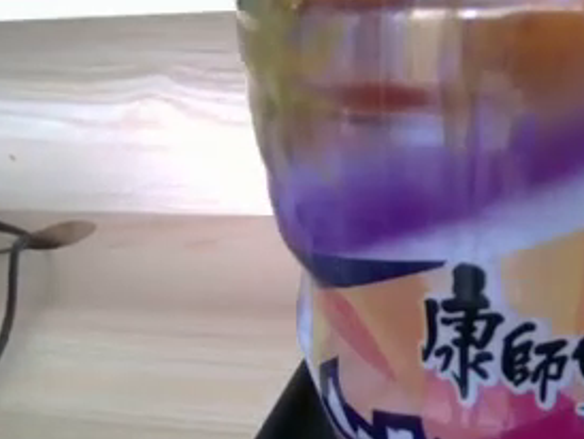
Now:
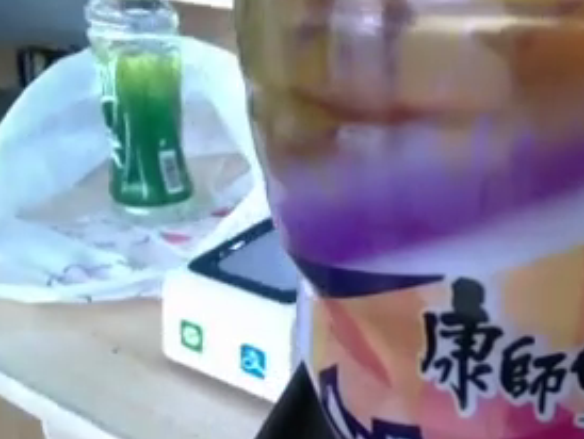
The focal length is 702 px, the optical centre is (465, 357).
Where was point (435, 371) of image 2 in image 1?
moved
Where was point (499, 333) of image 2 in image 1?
moved
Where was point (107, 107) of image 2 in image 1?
out of view
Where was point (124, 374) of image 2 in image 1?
out of view
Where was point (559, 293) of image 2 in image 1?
moved
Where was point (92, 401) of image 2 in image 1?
out of view
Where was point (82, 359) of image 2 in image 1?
out of view
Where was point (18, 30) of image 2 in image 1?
out of view
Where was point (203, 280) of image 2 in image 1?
out of view
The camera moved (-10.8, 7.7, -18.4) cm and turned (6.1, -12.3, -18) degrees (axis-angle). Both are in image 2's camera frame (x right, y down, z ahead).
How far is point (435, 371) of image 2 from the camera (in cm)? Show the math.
Same point in image 1: it moved, so can't triangulate
Estimated depth ≈ 7.2 cm
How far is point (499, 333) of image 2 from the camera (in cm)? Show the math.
Same point in image 1: it moved, so can't triangulate
Estimated depth ≈ 6.8 cm
